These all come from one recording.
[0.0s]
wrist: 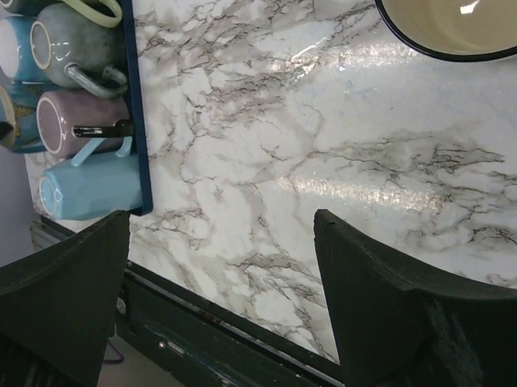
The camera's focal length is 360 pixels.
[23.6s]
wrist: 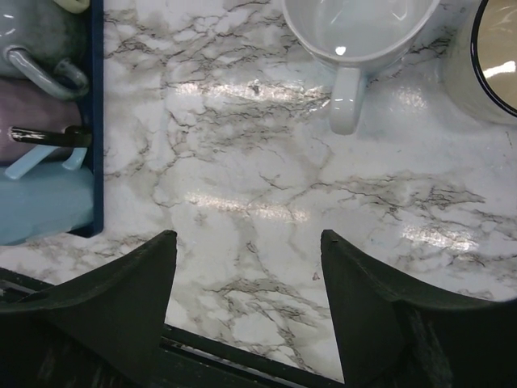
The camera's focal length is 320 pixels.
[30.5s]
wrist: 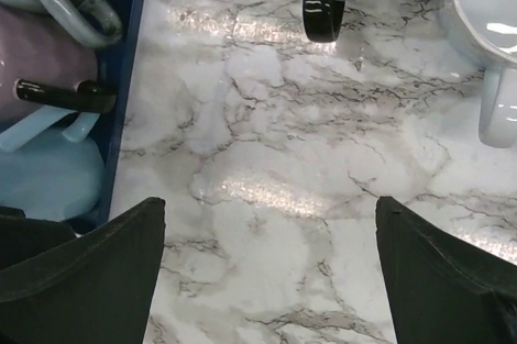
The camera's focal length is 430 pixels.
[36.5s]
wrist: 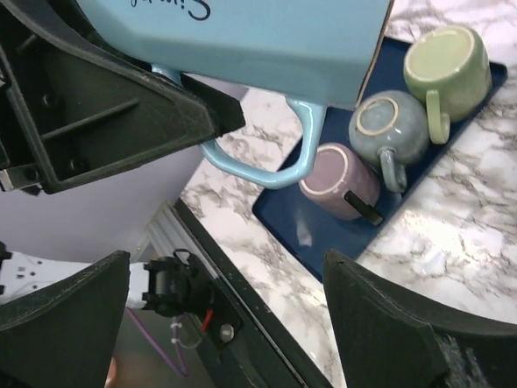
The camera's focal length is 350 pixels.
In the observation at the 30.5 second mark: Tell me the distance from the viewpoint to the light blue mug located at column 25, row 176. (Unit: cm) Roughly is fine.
28
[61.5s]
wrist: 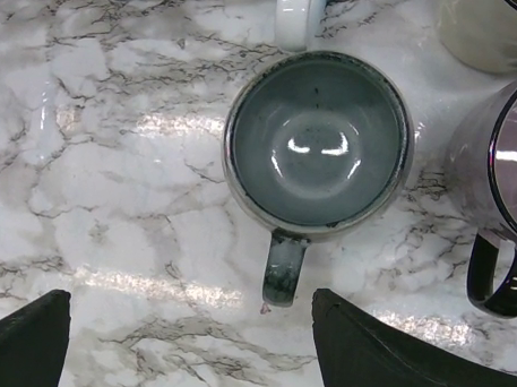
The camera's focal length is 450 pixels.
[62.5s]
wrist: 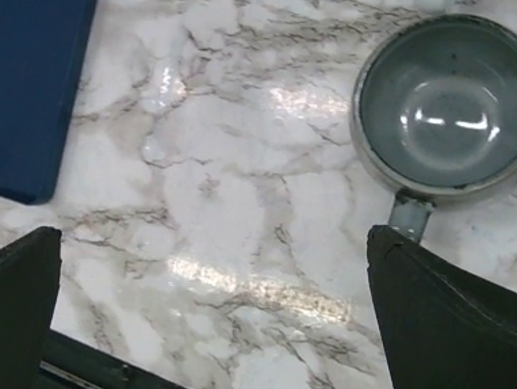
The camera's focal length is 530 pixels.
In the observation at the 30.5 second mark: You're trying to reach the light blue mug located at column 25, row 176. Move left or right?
left
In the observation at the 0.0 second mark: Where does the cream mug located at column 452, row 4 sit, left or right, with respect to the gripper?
right
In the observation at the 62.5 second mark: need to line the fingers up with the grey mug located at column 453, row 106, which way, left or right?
right
